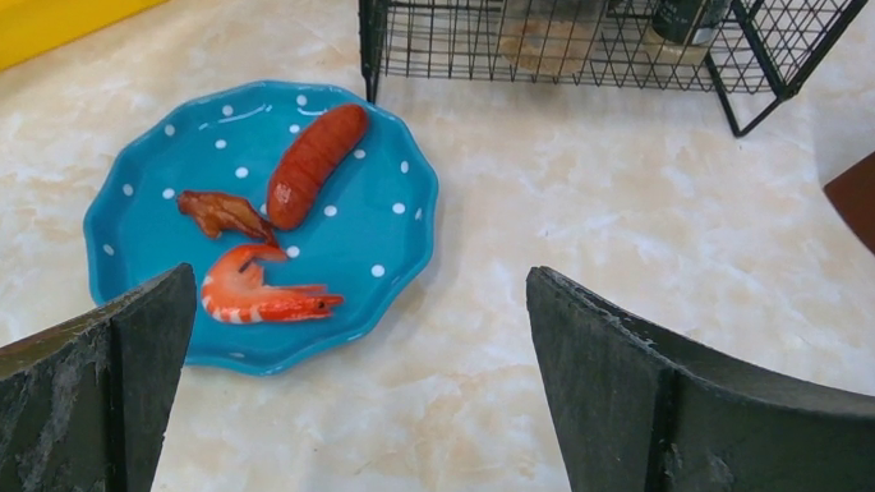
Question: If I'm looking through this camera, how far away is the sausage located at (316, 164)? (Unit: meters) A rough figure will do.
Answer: about 0.32 m

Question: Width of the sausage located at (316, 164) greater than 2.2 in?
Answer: no

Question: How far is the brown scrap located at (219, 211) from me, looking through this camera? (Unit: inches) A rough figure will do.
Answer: about 12 in

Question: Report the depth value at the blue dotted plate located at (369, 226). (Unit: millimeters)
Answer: about 317 mm

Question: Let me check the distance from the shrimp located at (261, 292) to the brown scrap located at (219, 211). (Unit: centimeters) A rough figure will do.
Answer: about 5 cm

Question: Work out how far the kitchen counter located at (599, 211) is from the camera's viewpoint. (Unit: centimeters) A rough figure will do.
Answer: about 33 cm

